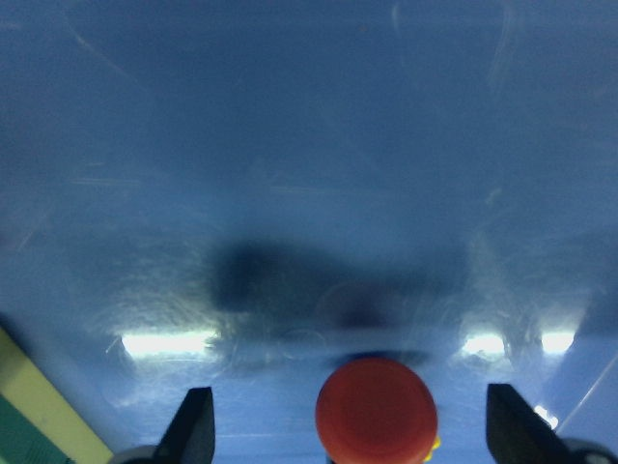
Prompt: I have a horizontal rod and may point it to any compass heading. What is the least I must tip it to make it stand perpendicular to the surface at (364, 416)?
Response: 10 degrees.

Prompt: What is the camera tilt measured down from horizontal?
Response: 51 degrees.

